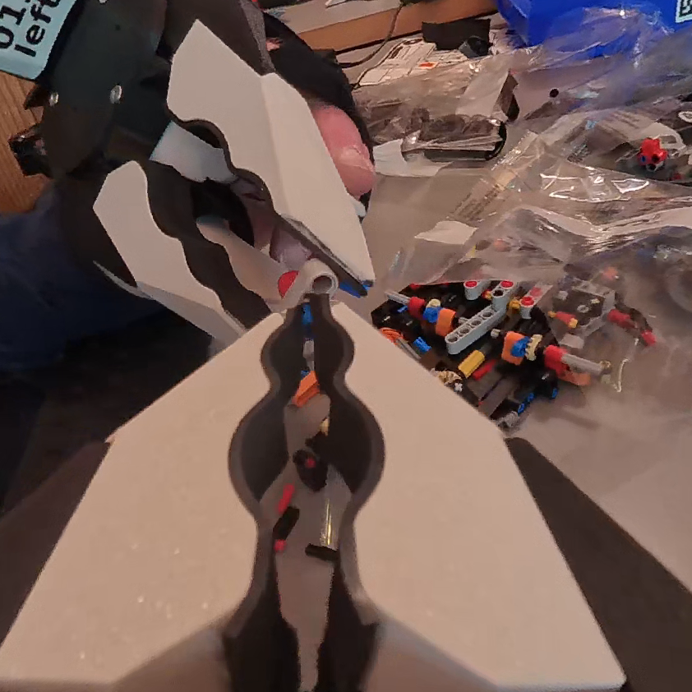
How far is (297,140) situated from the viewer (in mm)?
170

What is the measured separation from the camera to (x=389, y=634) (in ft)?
0.222

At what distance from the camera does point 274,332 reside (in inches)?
4.73

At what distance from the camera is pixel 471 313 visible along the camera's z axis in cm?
35.4

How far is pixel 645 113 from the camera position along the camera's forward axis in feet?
1.371

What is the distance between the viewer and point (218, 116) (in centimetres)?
18.4

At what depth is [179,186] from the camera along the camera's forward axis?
21.0 cm
